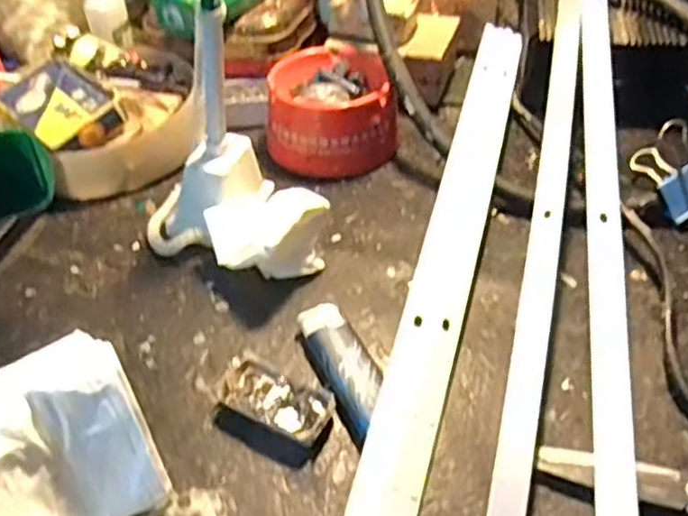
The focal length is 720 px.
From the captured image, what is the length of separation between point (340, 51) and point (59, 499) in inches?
12.97

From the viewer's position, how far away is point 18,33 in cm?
49.4

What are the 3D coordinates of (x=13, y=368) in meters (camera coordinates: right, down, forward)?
(-0.152, 0.051, 0.331)

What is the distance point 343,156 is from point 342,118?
0.02 meters

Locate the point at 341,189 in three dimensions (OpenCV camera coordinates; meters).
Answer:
(-0.002, -0.042, 0.443)

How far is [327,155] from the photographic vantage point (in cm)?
44.0

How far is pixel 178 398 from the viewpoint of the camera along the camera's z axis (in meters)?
0.32

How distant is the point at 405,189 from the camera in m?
0.44

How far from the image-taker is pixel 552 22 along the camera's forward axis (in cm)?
46.6

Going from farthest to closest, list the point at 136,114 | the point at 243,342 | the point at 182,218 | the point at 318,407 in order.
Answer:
1. the point at 136,114
2. the point at 182,218
3. the point at 243,342
4. the point at 318,407

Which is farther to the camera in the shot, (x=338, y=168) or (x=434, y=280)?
(x=338, y=168)

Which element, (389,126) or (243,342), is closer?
(243,342)

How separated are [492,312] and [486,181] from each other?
0.09 m

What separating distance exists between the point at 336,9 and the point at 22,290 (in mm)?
273

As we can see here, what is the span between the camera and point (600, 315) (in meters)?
0.32

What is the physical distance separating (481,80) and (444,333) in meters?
0.22

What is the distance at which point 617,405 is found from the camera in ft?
0.96

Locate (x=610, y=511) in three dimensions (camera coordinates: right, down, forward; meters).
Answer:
(0.100, 0.095, 0.268)

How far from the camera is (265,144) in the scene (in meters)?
0.48

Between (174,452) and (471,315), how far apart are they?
0.510 ft

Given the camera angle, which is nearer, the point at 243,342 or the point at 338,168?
the point at 243,342

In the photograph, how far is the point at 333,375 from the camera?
321mm

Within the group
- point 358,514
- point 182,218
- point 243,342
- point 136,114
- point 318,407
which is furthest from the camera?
point 136,114
